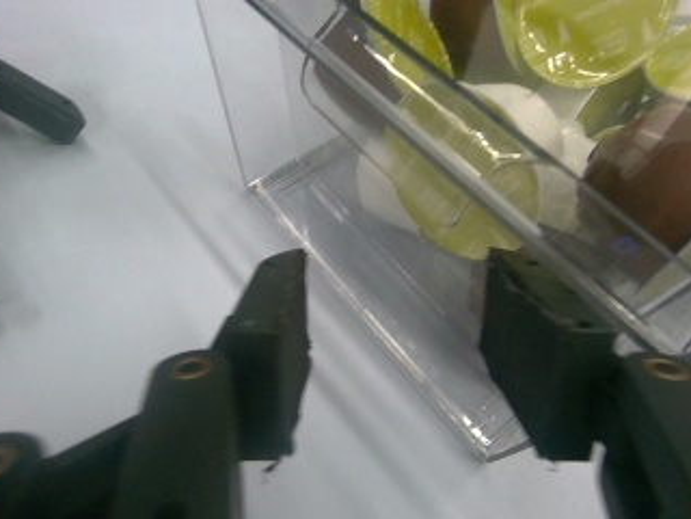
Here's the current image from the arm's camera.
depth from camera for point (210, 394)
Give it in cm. ~6.5 cm
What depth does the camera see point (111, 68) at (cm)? ~26.6 cm
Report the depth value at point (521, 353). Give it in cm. ~8.3 cm
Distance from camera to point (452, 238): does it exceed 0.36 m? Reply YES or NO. NO
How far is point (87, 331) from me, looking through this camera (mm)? ~188 mm
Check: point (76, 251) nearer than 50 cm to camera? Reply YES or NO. YES
